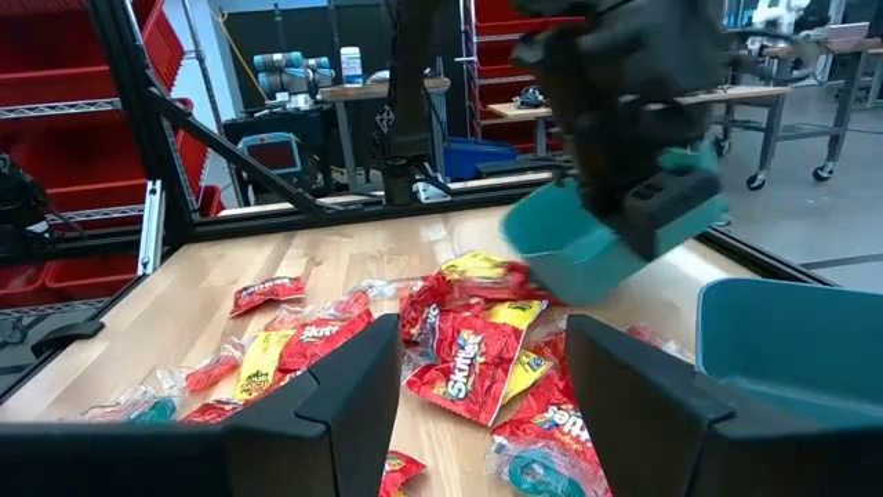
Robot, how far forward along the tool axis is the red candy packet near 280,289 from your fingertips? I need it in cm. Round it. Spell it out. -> thirty-seven centimetres
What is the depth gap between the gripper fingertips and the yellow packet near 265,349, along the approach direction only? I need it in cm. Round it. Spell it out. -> twenty-four centimetres
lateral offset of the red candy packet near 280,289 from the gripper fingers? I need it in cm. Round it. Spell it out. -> twenty centimetres to the left
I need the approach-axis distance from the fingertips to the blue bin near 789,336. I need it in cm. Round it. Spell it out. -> sixteen centimetres
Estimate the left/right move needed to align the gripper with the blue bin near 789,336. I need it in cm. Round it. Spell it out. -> twenty-two centimetres to the right
